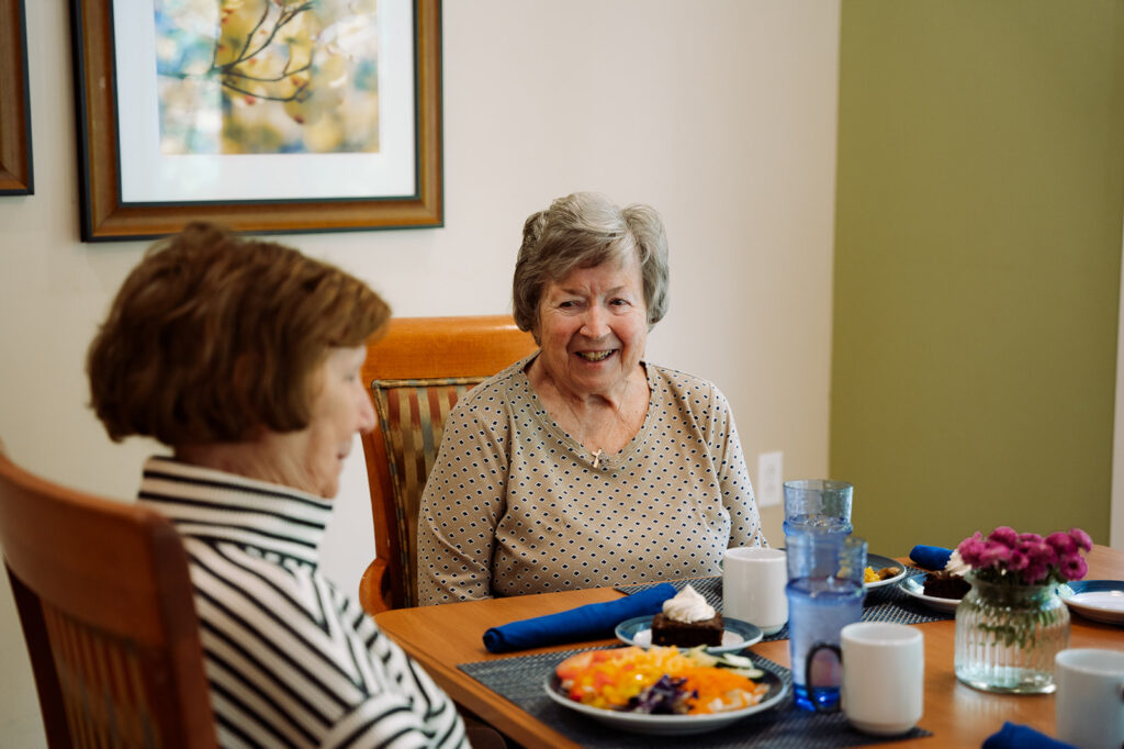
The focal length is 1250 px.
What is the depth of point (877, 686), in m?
1.25
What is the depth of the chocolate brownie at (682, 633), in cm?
145.8
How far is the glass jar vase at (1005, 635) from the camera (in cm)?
138.8
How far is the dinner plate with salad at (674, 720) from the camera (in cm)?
129.1
